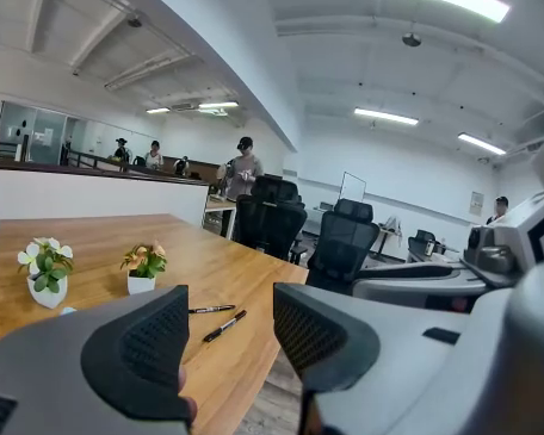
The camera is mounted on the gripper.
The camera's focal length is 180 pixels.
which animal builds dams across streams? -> the beaver
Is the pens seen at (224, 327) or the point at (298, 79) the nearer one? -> The pens seen at (224, 327).
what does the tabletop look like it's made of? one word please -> wood
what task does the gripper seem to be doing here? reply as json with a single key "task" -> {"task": "reaching toward the things lying on the table"}
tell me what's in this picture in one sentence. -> a gripper is held over a wooden table with two small potted flowers and a couple of pens on it, in a white-walled room with black office chairs and a few people in the background.
